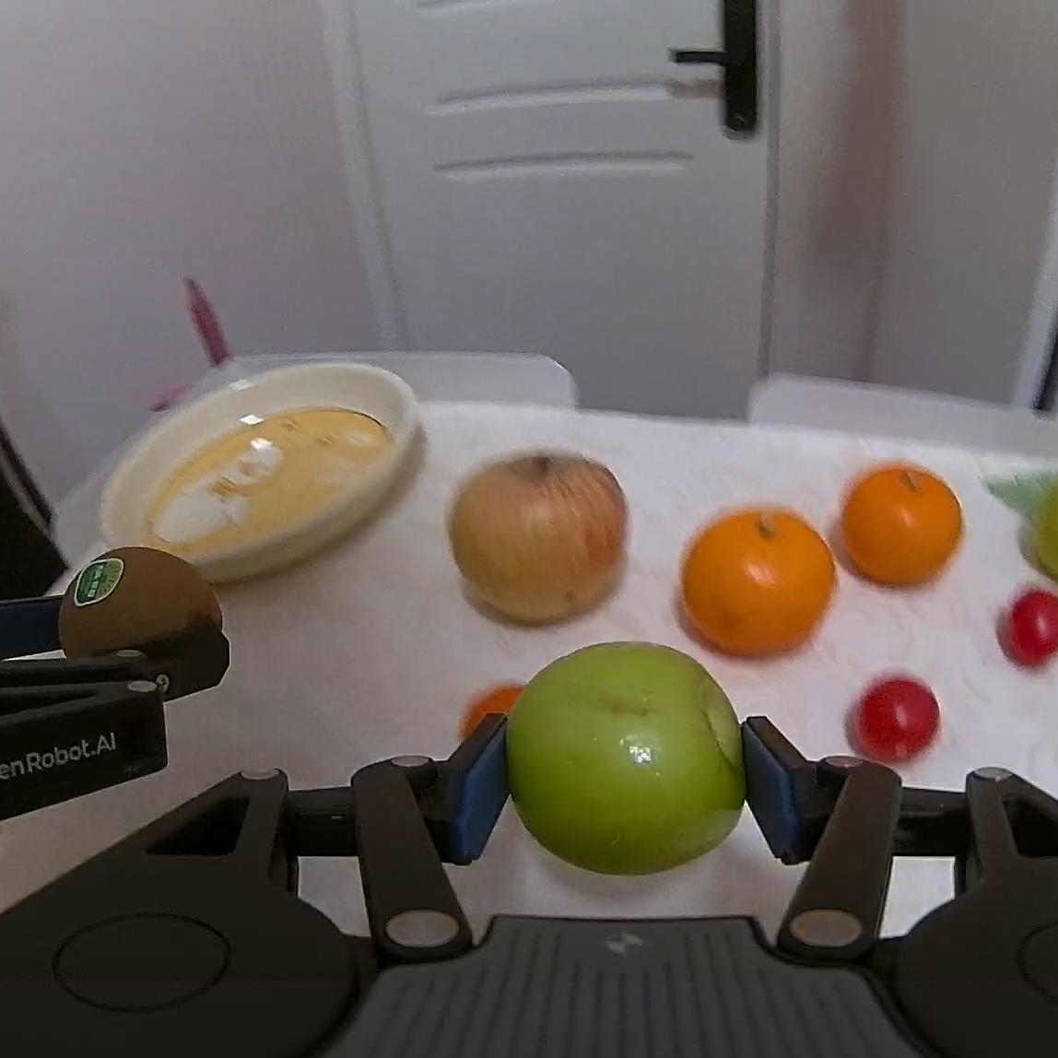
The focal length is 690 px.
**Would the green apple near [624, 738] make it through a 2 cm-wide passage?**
nope

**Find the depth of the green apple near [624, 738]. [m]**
It's 0.114 m away.

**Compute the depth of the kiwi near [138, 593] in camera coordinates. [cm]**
16.6 cm or so.

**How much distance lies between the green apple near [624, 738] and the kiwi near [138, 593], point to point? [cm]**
Looks like 15.3 cm.

